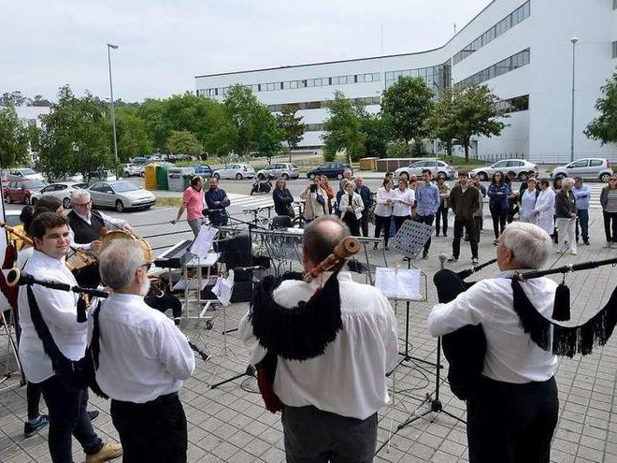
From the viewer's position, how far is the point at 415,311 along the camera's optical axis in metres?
7.63

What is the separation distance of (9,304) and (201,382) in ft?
6.56

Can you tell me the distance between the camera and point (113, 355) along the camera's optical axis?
2688 millimetres

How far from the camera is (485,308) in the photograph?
259cm

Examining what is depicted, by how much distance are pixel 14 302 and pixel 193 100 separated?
7482 cm

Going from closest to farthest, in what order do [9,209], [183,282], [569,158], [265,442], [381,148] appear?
[265,442] → [183,282] → [9,209] → [569,158] → [381,148]

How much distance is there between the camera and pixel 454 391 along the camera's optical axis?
2802 mm

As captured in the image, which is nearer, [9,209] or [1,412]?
[1,412]

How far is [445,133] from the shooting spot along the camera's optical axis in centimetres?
4290

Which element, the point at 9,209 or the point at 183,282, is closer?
the point at 183,282

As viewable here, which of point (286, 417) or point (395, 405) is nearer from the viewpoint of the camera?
point (286, 417)

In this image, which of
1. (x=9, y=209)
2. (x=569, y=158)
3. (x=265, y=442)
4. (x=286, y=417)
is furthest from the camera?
(x=569, y=158)

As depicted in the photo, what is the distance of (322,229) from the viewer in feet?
7.30

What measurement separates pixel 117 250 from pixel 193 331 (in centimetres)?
443

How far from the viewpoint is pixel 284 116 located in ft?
196

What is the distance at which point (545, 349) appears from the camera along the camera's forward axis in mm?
2563

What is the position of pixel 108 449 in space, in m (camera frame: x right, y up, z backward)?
(-1.56, -1.70, -3.93)

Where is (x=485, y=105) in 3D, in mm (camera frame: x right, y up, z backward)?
(14296, 10210, -41991)

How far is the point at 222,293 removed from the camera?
16.3 feet

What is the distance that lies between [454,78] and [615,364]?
61.4m

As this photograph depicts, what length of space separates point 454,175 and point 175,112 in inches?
2030

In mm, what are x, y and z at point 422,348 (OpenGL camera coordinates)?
(1350, -1393, -6158)

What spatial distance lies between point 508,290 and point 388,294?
164 cm
